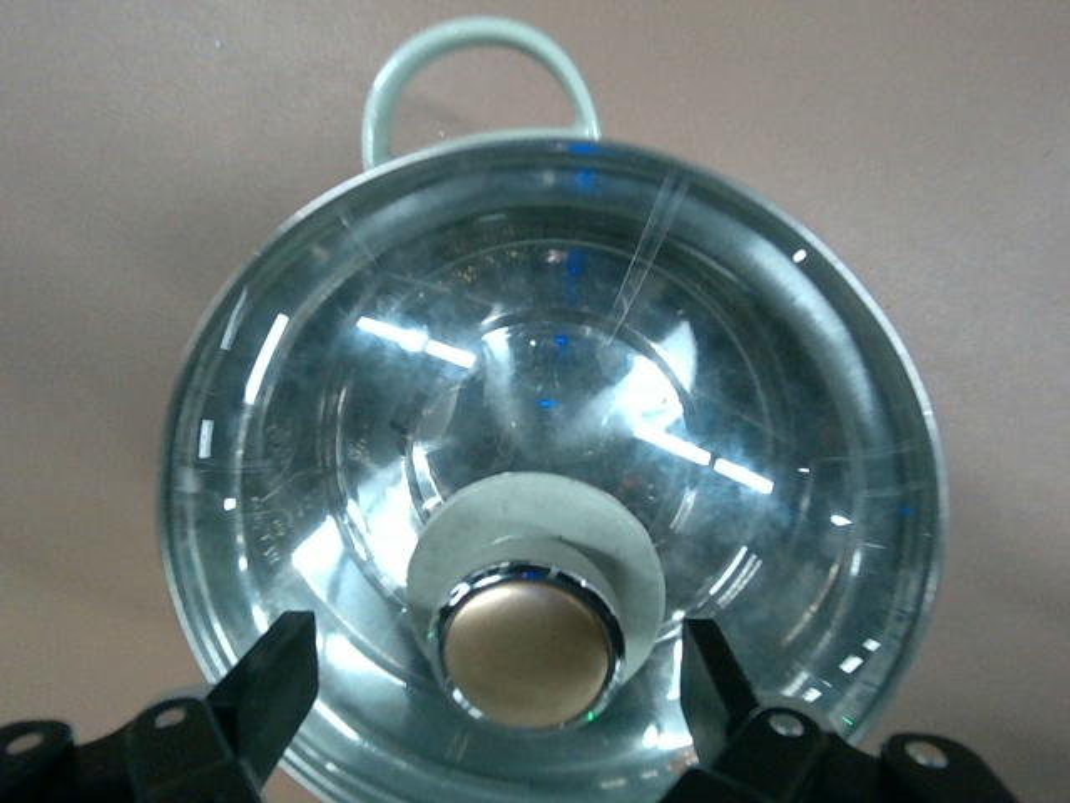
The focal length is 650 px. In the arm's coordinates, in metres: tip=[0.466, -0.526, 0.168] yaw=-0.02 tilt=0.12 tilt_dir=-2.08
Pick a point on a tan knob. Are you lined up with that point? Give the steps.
Tan knob: pixel (524, 643)
Spot straight below the gripper: (499, 653)
Gap right in the image ≈ 0.009 m
Gap up in the image ≈ 0.015 m
Image right, in the arm's axes = (cos(yaw), sin(yaw)) = (cos(-0.02), sin(-0.02)) = (1.000, -0.020)
Image up, in the arm's axes = (-sin(yaw), cos(yaw)) = (0.020, 1.000)
Move = gap right × image right + gap up × image up = 0.009 × (1.000, -0.020) + 0.015 × (0.020, 1.000) = (0.009, 0.015) m
New position = tip + move = (0.466, -0.526) + (0.009, 0.015) = (0.475, -0.511) m
Distance to move = √(0.009² + 0.015²) = 0.017 m
Lined up (within 0.02 m)? 0.017 < 0.02, so yes
